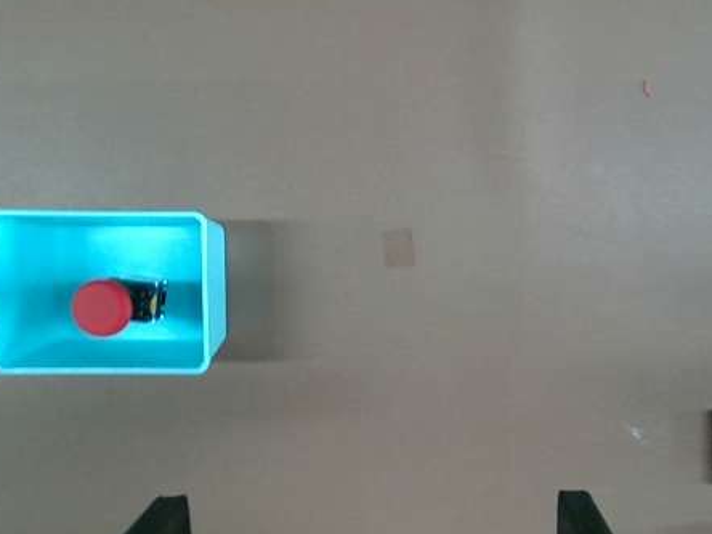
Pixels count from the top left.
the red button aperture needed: 38mm.
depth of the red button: 400mm.
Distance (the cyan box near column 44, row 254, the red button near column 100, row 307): 100mm.
